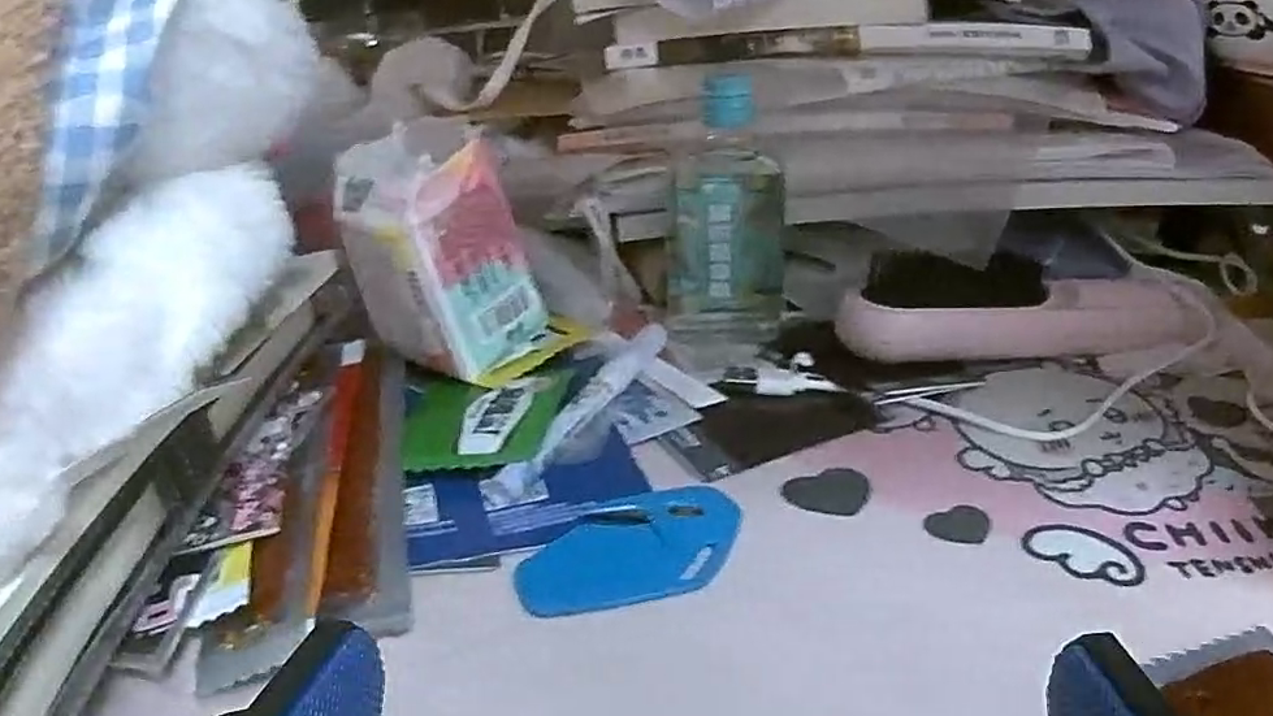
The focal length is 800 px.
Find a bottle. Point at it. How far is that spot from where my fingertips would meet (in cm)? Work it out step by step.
Where the fingertips would meet: pixel (705, 614), depth ≈ 13.1 cm
Bottle: pixel (724, 302), depth ≈ 34.8 cm
Forward = object depth − fingertip depth = 34.8 − 13.1 = 21.7 cm
Right of the fingertips ≈ 0.8 cm
Down from the fingertips ≈ -8.0 cm
Total distance = √(forward² + right² + down²) = √(21.7² + 0.8² + (-8.0)²) = 23.1 cm
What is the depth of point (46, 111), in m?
0.126
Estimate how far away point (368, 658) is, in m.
0.105
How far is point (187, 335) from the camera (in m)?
0.169
